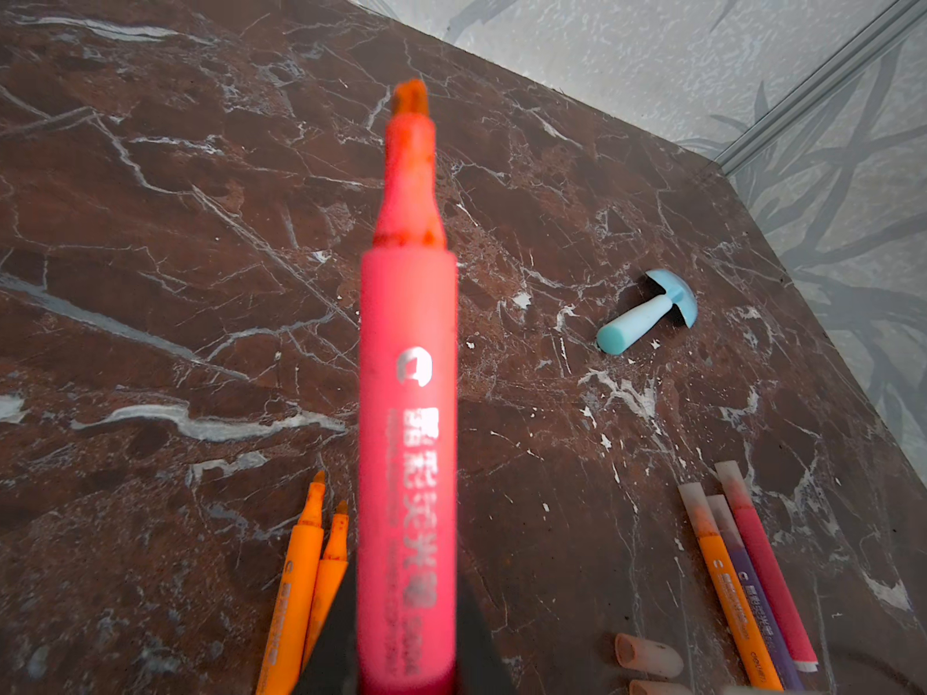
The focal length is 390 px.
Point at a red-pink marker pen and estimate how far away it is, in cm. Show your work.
Location: (410, 273)
Edges: (359, 386), (456, 387)
Size in the image = √((456 − 359)² + (387 − 386)²) = 97 px
Real size ≈ 1.5 cm
Distance from the camera = focal length × real size ÷ size in the image = 390 × 1.5 ÷ 97 = 6.0 cm
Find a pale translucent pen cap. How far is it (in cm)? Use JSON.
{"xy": [730, 479], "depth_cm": 32.4}
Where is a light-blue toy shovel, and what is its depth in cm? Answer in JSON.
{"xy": [623, 331], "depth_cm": 33.2}
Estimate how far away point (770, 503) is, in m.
0.346
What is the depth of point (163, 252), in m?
0.231
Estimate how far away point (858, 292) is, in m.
0.593
